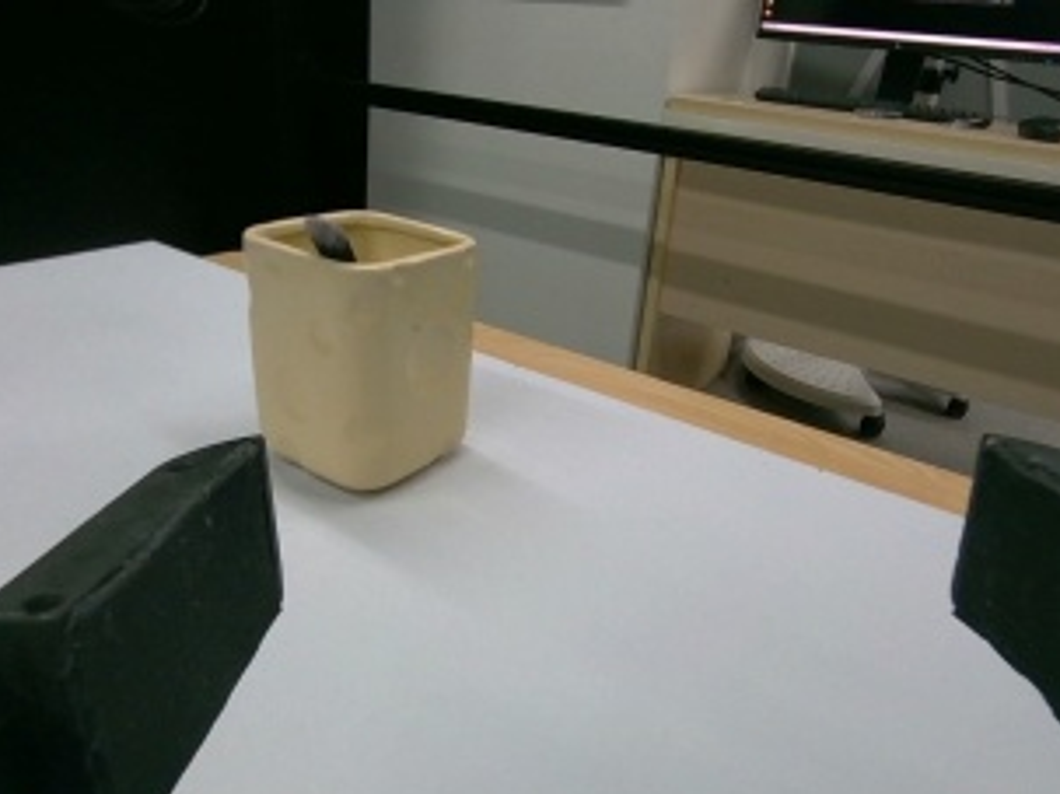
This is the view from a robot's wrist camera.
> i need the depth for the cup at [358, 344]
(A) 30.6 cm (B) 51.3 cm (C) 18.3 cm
(A)
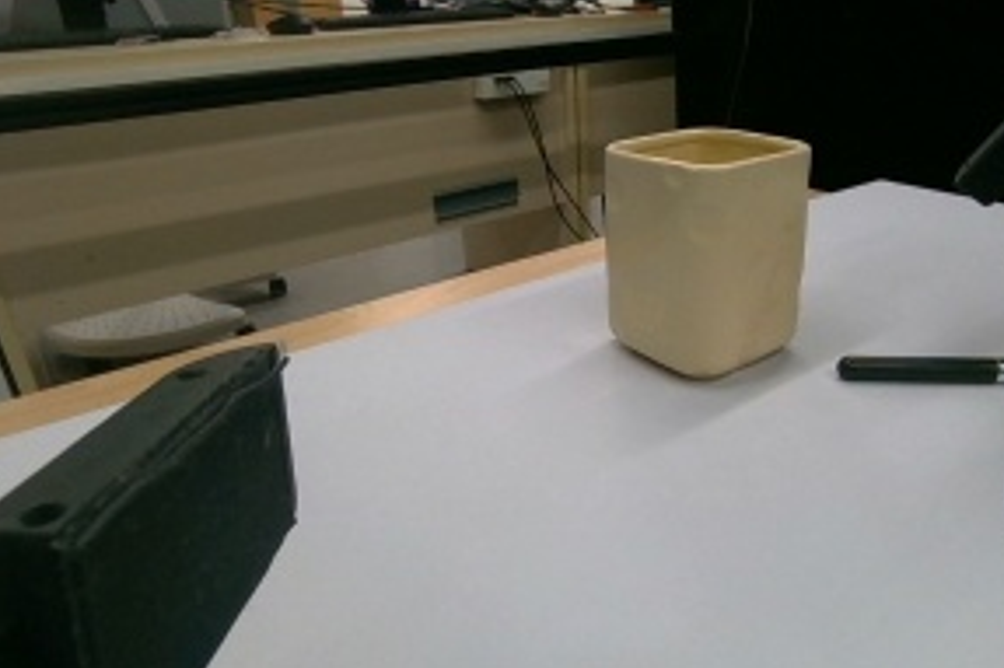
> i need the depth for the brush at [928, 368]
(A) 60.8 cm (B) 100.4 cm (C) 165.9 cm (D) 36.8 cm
(D)
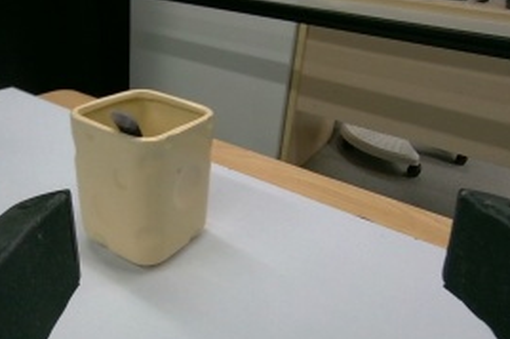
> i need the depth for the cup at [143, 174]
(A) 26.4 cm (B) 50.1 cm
(A)
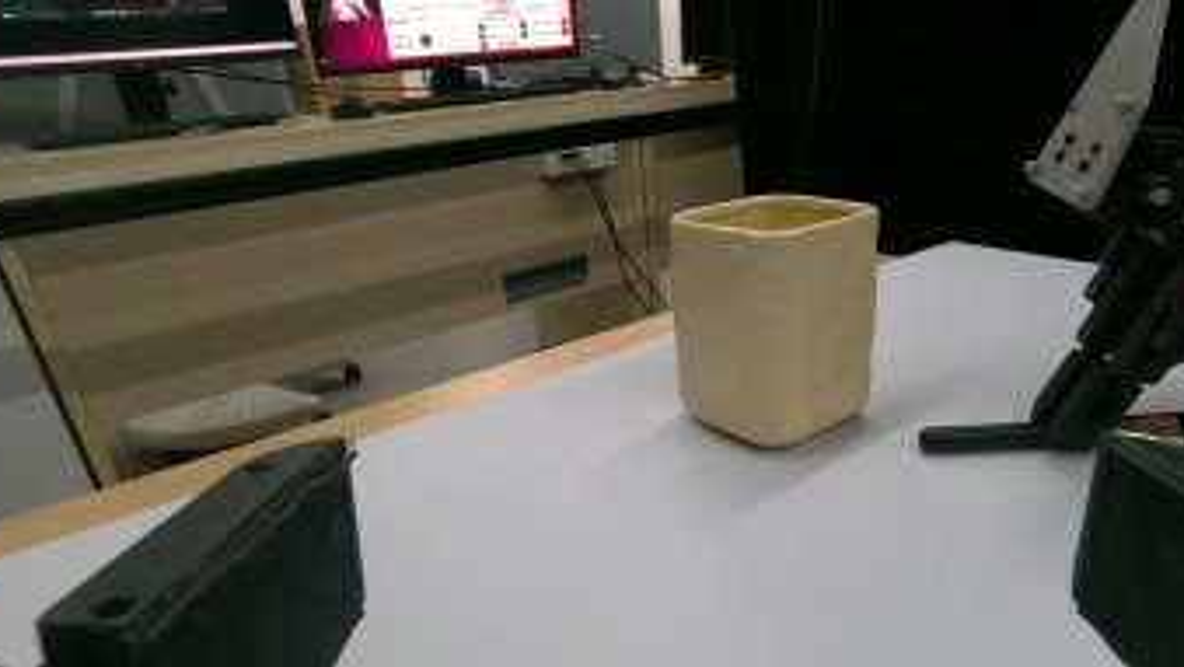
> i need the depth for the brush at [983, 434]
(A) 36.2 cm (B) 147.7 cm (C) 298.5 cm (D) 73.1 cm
(A)
